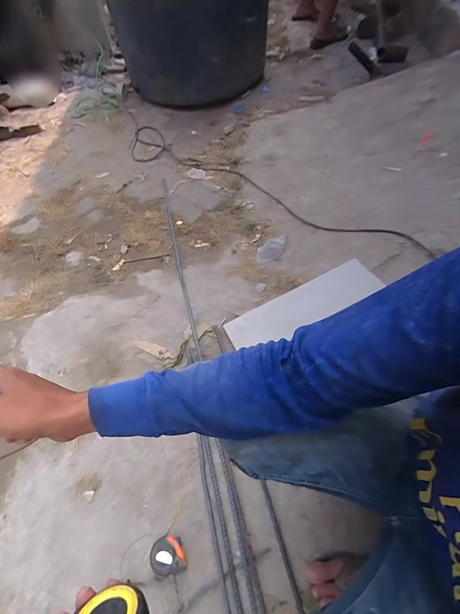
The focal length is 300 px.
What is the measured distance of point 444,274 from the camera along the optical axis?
0.752ft

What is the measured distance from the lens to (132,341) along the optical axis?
2.911 ft

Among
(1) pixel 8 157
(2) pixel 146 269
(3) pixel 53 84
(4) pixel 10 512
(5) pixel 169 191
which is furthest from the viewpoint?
(3) pixel 53 84

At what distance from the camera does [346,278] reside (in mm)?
899

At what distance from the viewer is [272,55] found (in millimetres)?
1672

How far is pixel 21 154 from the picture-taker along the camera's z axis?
4.455 ft

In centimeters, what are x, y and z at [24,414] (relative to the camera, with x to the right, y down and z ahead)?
(-19.5, 10.2, 28.7)

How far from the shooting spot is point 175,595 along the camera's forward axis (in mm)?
609

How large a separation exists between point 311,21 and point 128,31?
0.88 meters

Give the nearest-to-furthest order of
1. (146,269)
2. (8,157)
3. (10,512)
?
(10,512) → (146,269) → (8,157)

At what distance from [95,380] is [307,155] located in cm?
113.7

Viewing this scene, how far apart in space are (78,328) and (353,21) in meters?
1.64

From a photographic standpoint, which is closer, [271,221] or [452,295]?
[452,295]

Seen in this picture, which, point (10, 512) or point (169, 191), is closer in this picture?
point (10, 512)

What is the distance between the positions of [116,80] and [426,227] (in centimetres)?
164.9

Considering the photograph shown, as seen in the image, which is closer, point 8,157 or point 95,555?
point 95,555

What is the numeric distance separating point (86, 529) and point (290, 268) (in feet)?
2.82

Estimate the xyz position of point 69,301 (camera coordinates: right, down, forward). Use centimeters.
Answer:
(-51.9, -1.8, 97.1)

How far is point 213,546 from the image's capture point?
0.64 meters

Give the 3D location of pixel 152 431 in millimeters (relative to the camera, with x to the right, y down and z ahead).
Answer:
(-86, 138, 335)

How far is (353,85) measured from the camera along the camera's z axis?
130.1 centimetres

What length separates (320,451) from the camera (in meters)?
0.39

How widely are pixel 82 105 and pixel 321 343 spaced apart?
1799 millimetres
